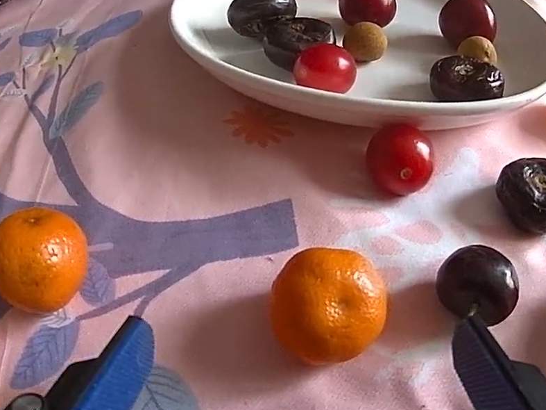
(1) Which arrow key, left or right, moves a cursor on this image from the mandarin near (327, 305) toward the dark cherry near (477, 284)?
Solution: right
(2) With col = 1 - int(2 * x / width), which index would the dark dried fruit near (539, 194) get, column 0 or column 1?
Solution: column 0
